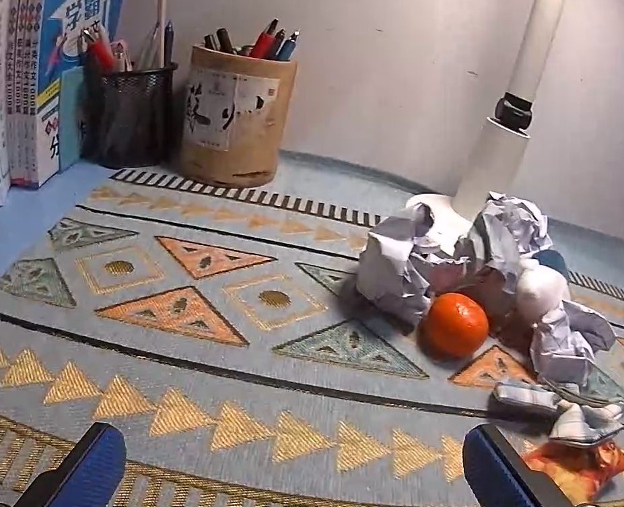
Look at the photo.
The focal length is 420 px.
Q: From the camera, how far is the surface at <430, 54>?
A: I'd estimate 38.0 cm.
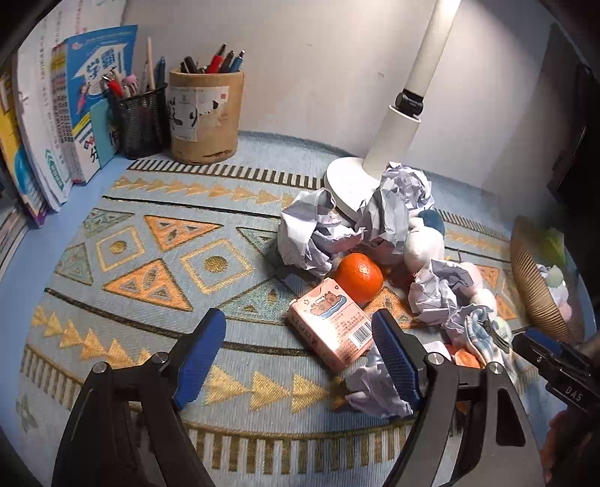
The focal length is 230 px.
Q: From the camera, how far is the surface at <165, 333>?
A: I'd estimate 13.4 cm.
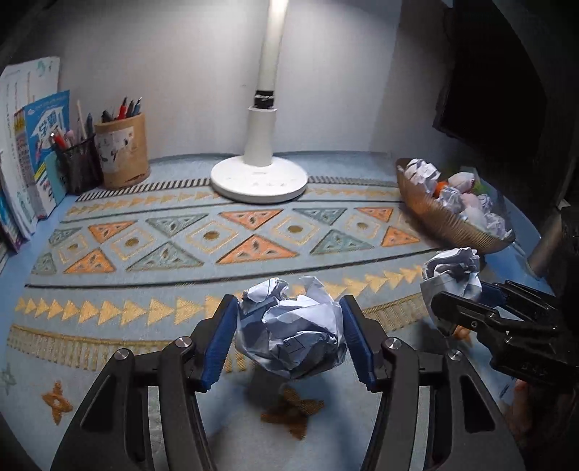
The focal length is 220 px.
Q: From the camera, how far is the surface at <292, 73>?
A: I'd estimate 32.9 cm.
